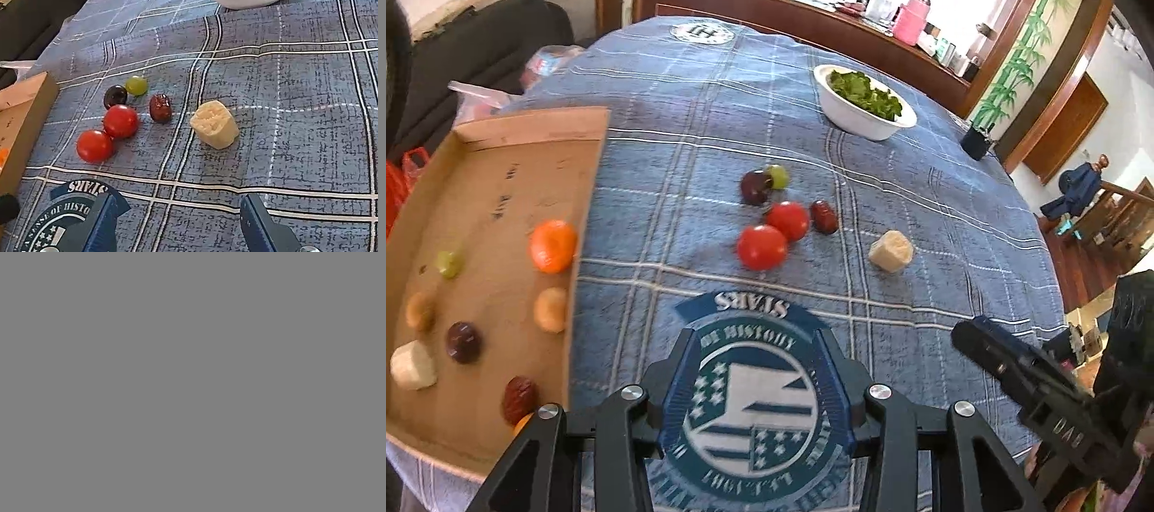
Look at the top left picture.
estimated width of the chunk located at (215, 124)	29 mm
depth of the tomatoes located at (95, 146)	245 mm
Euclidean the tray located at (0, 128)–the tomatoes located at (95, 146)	281 mm
